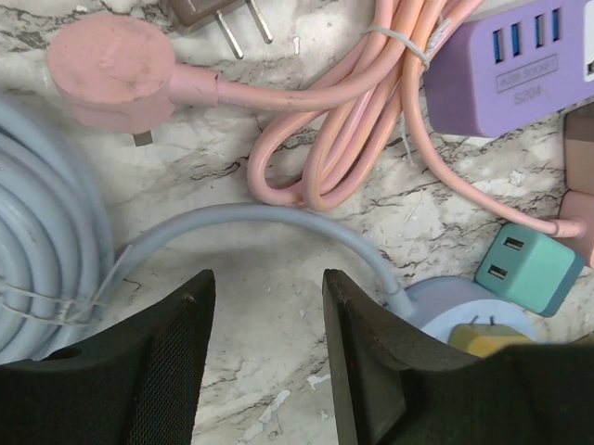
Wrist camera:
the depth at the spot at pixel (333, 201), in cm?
about 17.4cm

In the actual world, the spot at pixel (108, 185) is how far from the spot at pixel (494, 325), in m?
about 0.190m

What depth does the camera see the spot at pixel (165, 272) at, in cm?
about 17.2cm

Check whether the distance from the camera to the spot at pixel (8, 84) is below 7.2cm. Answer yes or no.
no

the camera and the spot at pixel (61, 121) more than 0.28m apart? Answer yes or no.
no

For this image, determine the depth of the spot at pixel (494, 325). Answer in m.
about 0.201m

